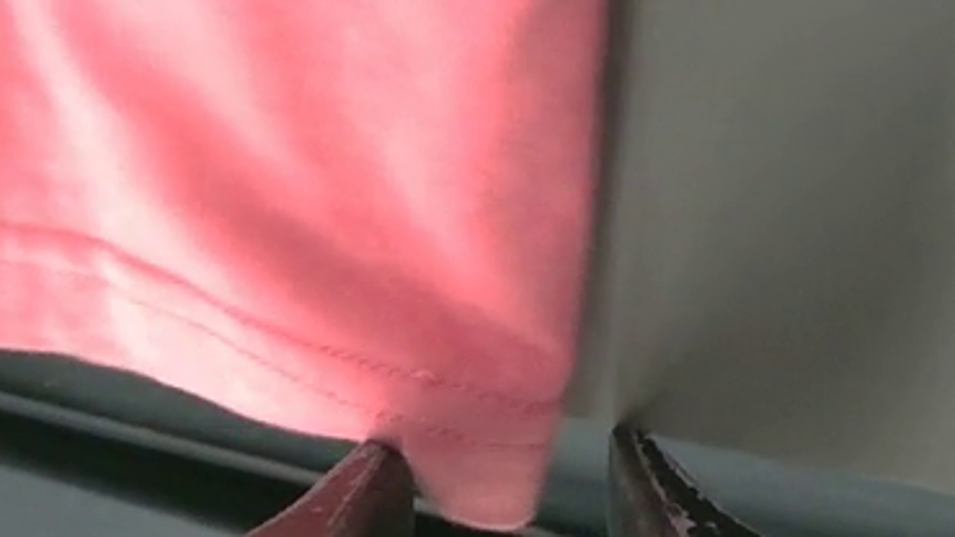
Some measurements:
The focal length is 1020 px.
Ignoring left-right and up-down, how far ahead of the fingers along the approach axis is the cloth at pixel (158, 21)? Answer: 3.2 centimeters
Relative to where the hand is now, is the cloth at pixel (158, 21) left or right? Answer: left
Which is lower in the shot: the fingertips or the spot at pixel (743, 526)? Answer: the spot at pixel (743, 526)
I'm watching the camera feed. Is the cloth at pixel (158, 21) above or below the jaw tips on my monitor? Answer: above
